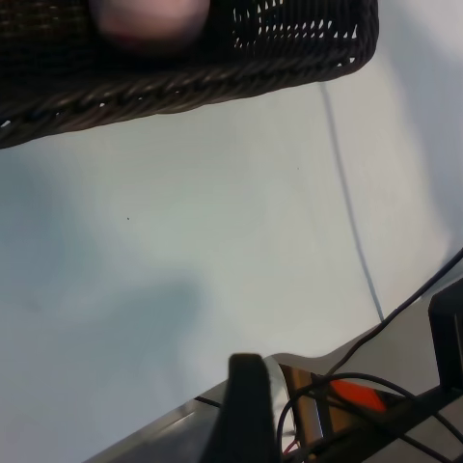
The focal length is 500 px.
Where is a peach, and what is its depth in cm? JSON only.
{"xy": [150, 18], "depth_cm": 25.8}
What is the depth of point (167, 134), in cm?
30.7
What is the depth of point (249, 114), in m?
0.341
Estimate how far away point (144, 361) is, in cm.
30.8
